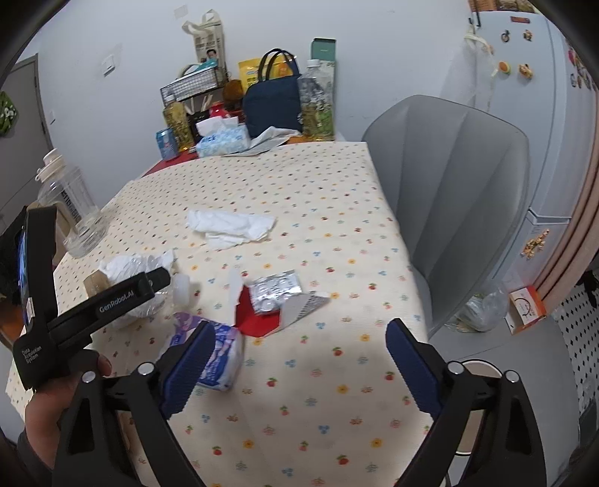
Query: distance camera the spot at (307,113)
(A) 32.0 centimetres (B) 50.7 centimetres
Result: B
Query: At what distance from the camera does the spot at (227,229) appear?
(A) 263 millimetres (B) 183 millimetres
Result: A
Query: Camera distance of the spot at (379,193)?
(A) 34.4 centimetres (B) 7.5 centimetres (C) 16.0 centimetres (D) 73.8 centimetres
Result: A
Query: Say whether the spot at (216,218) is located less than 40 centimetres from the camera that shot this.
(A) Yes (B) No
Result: A
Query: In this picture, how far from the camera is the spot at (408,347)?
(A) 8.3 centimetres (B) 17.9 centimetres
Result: A
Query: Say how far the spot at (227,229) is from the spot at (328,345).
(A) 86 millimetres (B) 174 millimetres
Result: B
